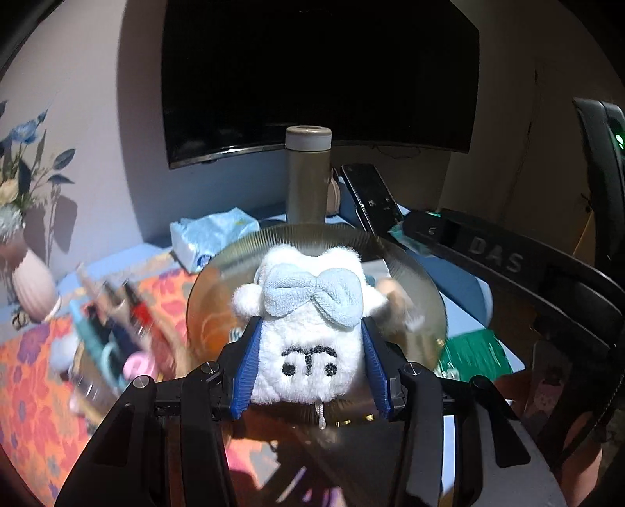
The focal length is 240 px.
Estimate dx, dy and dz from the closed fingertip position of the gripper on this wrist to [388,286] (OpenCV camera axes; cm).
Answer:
(8.7, -0.6, 12.7)

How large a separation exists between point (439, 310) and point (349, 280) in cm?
16.8

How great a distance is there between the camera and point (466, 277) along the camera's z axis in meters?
0.30

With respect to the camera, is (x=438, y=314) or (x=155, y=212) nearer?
(x=438, y=314)

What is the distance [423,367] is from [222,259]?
0.26m

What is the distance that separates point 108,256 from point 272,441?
47.0 centimetres

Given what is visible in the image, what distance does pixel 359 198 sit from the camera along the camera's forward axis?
13.96 inches

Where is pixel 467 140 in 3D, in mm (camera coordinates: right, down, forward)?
(592, -454, 679)

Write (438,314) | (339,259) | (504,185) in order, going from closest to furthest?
(339,259) → (438,314) → (504,185)

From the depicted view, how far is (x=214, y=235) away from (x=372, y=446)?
0.34m

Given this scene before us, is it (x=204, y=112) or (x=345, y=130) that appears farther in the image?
(x=345, y=130)

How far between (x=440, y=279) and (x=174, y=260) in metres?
0.45

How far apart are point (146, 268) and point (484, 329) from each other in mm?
554

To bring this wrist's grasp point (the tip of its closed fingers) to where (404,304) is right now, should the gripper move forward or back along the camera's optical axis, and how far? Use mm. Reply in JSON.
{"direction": "forward", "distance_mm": 110}

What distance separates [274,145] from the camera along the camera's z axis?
364mm

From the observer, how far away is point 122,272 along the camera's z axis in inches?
13.12

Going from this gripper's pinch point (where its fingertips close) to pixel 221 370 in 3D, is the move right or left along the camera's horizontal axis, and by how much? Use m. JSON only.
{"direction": "left", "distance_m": 0.031}

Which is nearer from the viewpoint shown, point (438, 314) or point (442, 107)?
point (438, 314)

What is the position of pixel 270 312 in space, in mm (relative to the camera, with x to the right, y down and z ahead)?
(-18, 24, 108)

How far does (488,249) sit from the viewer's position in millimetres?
63

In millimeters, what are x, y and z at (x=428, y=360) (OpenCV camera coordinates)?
(107, 91, 185)

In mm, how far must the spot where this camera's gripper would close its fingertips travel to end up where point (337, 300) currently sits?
31

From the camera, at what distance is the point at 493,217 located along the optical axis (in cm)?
169.1

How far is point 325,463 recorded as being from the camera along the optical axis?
157 millimetres

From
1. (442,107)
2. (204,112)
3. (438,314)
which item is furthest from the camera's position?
(442,107)

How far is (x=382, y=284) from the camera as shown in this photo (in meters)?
0.26

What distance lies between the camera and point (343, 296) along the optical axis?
0.357 ft
